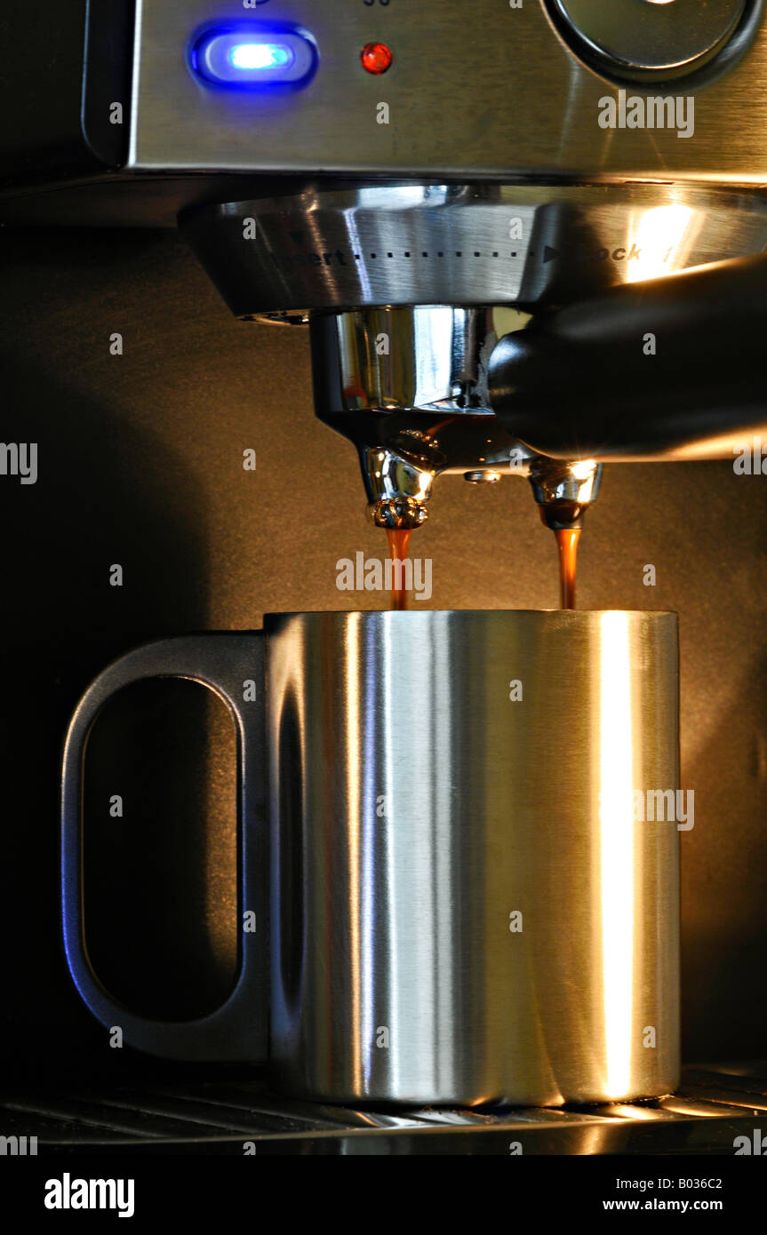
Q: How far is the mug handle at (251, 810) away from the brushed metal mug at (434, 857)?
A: 4.3 cm
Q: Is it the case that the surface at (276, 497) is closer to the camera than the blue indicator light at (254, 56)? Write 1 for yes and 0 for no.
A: 0
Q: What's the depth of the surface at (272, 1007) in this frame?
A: 43.0 cm
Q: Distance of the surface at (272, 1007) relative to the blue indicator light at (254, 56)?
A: 16.8 cm
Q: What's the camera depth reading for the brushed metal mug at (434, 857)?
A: 41.2 cm
